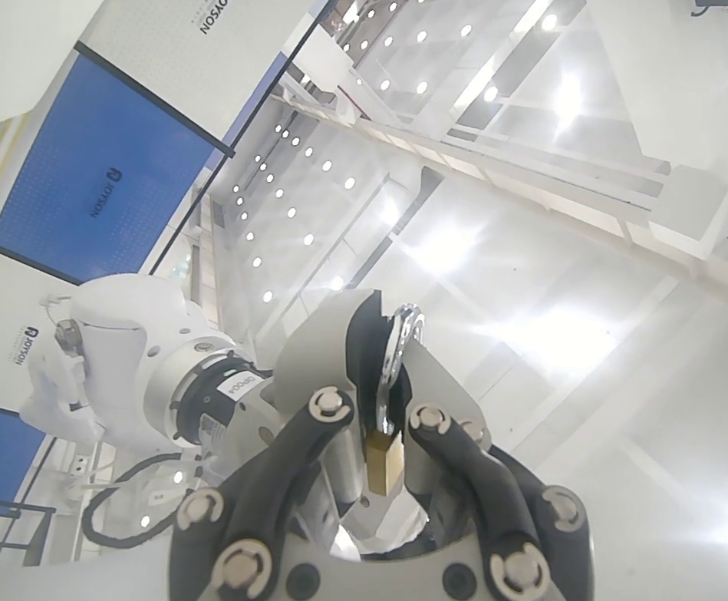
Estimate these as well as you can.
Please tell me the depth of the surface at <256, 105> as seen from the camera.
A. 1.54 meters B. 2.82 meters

B

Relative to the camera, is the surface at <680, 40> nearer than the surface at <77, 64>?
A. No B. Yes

A

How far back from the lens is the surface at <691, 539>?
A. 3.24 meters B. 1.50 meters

A

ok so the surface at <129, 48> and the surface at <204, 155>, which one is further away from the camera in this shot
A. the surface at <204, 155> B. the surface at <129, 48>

A

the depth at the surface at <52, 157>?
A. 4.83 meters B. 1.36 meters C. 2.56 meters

C

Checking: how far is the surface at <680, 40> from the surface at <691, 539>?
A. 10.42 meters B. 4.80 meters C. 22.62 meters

B

